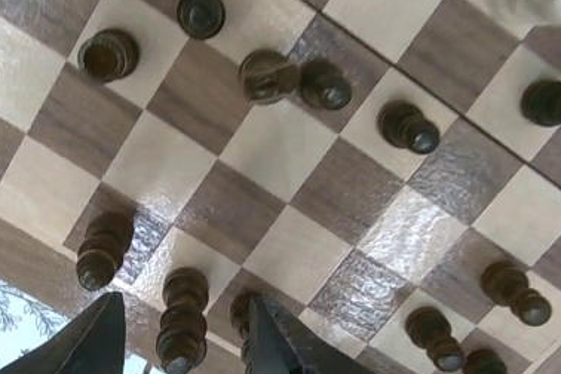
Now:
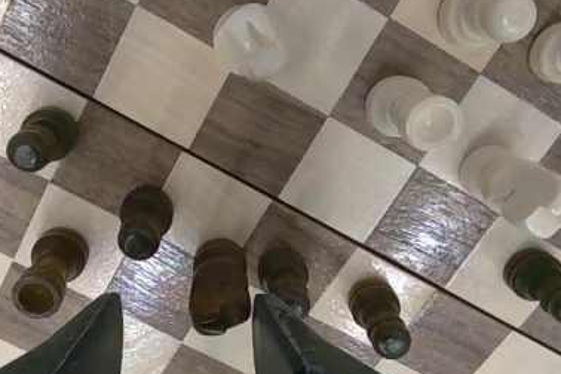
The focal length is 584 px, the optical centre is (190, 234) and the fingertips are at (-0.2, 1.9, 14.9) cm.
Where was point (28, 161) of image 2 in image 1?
out of view
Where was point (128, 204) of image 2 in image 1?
[186, 2]
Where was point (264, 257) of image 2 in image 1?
[305, 67]
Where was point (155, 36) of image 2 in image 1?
out of view
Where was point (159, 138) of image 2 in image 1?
out of view
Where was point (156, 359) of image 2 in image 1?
[191, 177]
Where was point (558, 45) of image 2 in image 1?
out of view
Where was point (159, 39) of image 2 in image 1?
out of view
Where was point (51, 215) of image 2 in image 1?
[109, 14]
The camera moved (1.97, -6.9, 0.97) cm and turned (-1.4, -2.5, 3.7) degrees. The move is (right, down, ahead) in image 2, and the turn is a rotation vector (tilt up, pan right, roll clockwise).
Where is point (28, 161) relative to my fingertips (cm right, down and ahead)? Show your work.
Match in image 1: out of view, so can't triangulate
Estimated depth ≈ 14.5 cm
Right of the camera = (x − centre x) × depth / focal length = (28 − 190) × 14.5 / 584 = -4.0 cm
Down from the camera = (y − centre y) × depth / focal length = (161 − 234) × 14.5 / 584 = -1.8 cm
From the fingertips = (right, down, depth) − fingertips = (-4.0, -1.8, 14.5) − (-0.2, 1.9, 14.9) = (-3.8, -3.7, -0.4) cm
Between the fingers? no
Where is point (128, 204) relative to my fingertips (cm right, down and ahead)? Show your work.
Match in image 1: (186, 2)
Lens distortion: small
With the camera's turn undone = (186, 2) rotated by (1.4, 2.5, -3.7) degrees = (196, -15)
Disparity in y = -15 − 204 = -219 px
Pixels from centre = -15 − 234 = -249 px
Depth = (focal length × move down − pixels from centre × move ahead) / disparity = (584 × (-6.9) − (-249) × 0.97) / (-219) = (-4029.6 − (-241.53)) / (-219) = -3788.07 / (-219) = 17.3 cm
Right of the camera = (x − centre x) × depth / focal length = (128 − 190) × 17.3 / 584 = -1.8 cm
Down from the camera = (y − centre y) × depth / focal length = (204 − 234) × 17.3 / 584 = -0.9 cm
From the fingertips = (right, down, depth) − fingertips = (-1.8, -0.9, 17.3) − (-0.2, 1.9, 14.9) = (-1.6, -2.8, 2.4) cm
Between the fingers? no
